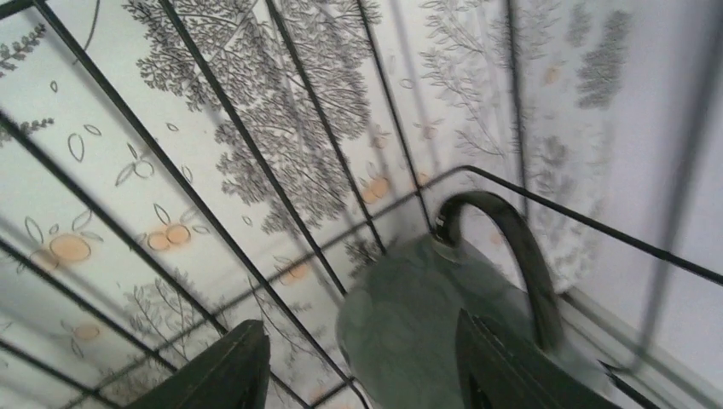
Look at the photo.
the dark mug at (409, 333) left/right of gripper = right
the dark mug at (409, 333) range from camera = 6 in
